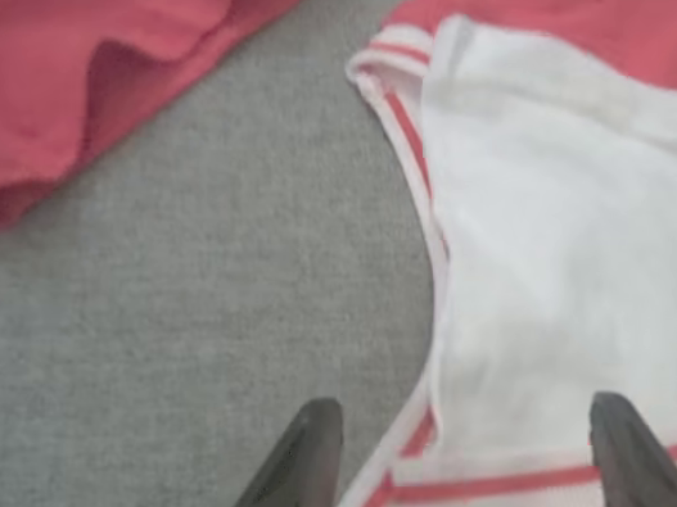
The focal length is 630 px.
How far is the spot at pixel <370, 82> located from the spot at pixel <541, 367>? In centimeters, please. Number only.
9.2
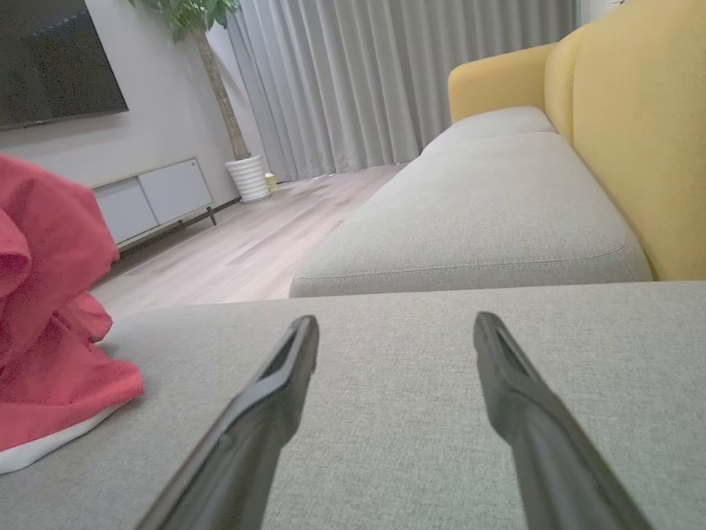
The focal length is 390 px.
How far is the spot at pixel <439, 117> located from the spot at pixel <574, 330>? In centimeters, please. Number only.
355.4
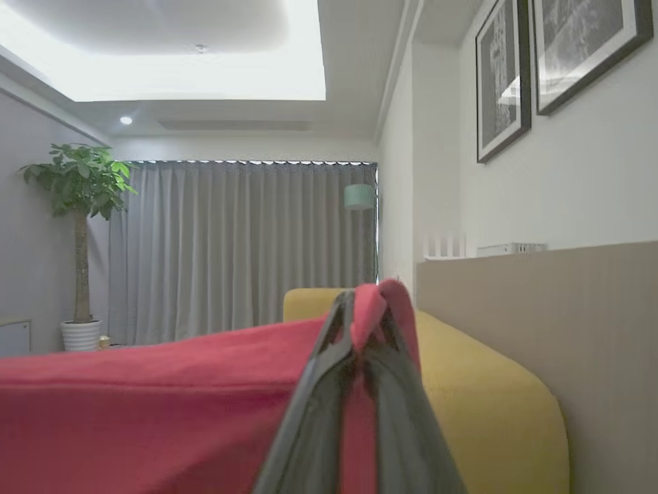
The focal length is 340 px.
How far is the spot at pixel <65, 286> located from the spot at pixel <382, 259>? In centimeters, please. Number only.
301.9
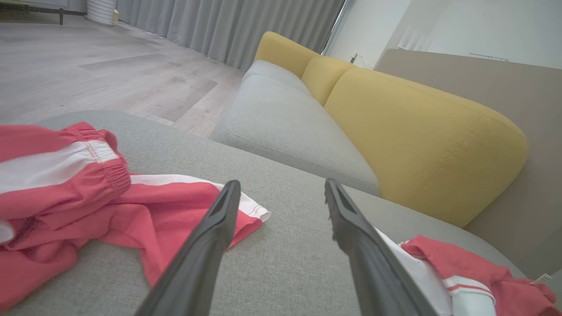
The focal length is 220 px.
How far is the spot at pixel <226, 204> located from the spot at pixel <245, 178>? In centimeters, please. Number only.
25.3
